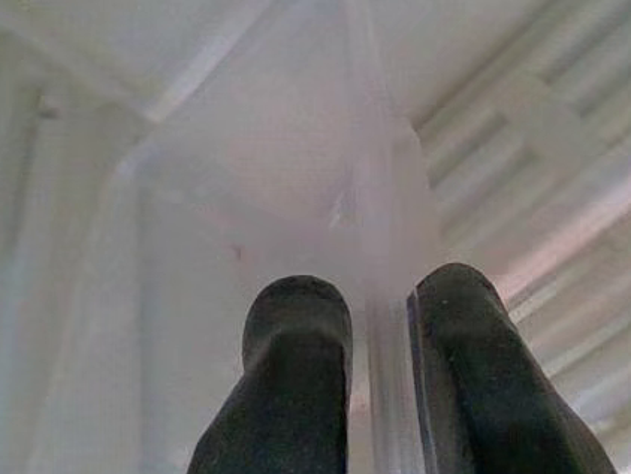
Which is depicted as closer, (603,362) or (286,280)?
(286,280)

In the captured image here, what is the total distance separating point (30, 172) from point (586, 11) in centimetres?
30.2

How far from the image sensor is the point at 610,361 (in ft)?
0.821

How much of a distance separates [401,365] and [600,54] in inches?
11.64

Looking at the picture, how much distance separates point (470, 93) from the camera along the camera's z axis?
0.374 m

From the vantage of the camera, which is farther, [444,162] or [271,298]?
[444,162]

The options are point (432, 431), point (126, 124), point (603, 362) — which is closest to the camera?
point (432, 431)

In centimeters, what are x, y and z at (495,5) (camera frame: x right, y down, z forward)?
(10.2, -13.0, 34.4)

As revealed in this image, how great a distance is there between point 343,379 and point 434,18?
30.8cm

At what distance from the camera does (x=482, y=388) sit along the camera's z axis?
0.068 meters

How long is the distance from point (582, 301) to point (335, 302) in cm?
21.5

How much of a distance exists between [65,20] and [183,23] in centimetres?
5.6

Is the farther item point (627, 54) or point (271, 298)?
point (627, 54)

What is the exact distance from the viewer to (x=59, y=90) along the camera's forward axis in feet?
1.002

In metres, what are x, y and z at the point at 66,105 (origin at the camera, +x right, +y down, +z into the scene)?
(-0.121, -0.064, 0.305)

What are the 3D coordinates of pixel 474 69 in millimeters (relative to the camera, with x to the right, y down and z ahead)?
(97, -101, 371)

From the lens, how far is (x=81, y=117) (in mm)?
308

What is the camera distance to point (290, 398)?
0.065m

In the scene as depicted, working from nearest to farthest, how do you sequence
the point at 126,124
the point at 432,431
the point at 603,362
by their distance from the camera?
1. the point at 432,431
2. the point at 603,362
3. the point at 126,124

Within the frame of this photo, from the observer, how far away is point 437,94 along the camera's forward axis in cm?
37.4

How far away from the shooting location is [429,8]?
0.336 metres

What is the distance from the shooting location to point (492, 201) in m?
0.328

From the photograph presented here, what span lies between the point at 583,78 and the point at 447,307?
0.285 meters
